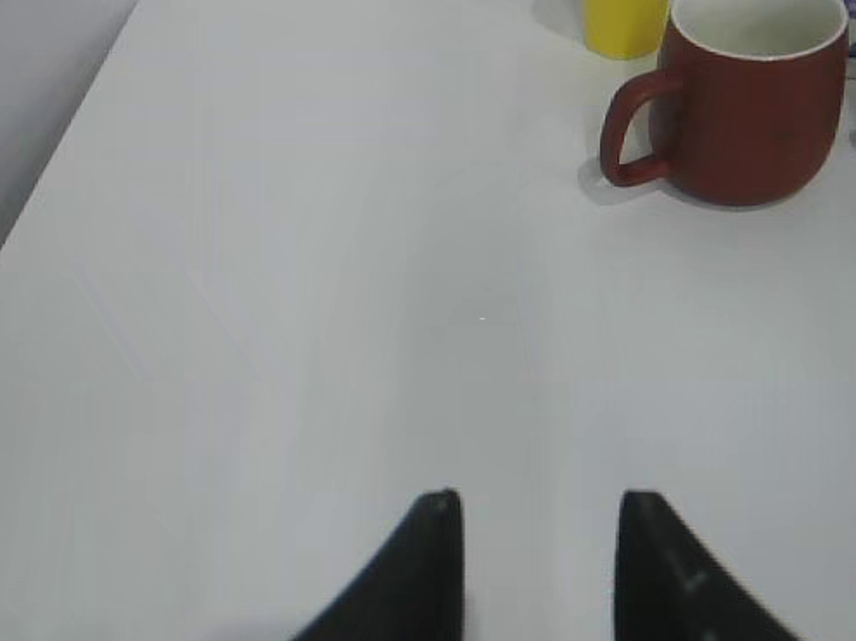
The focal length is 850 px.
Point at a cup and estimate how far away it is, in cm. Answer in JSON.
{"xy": [746, 87], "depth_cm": 36.5}
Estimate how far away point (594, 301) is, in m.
0.38
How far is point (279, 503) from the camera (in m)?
0.32
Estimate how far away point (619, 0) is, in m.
0.48
